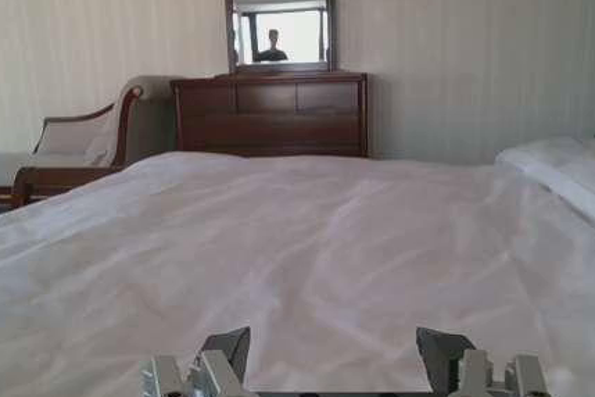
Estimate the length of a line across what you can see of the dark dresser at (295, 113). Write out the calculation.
True size: about 110.6 cm
Edges: (178, 113), (366, 113)
Size in the image = 366 - 178 = 188 px
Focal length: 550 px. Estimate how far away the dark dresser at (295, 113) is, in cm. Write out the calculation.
Distance = focal length * true size / size in the image = 550 * 110.6 / 188 = 323.6 cm
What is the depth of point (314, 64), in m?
3.43
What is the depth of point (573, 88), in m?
3.23
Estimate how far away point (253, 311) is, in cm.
57.7
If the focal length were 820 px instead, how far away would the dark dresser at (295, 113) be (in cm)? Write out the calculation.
Distance = focal length * true size / size in the image = 820 * 110.6 / 188 = 482.4 cm
